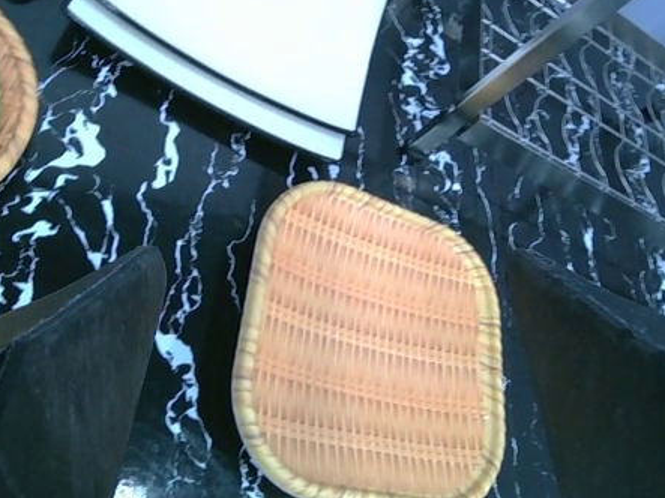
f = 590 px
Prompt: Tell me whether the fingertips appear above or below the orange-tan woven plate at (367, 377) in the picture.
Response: Above

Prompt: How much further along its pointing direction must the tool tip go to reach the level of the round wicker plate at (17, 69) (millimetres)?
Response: 191 millimetres

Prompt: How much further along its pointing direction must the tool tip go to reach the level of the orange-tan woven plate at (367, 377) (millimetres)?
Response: 72 millimetres

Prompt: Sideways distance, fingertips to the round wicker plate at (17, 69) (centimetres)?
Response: 19.3 centimetres left

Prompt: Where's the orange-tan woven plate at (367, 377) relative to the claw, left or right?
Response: Right

